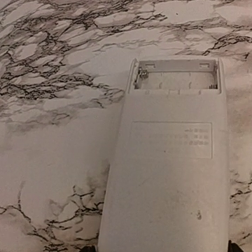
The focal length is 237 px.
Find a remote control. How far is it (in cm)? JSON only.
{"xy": [170, 173], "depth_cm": 9.6}
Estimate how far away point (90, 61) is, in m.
0.18
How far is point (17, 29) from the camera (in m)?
0.22
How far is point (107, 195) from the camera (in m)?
0.10
